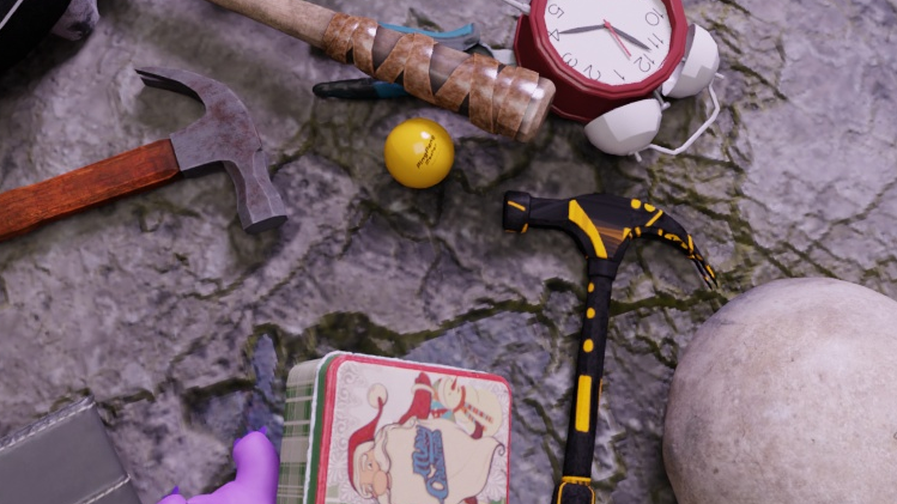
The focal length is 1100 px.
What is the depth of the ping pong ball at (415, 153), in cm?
62.3
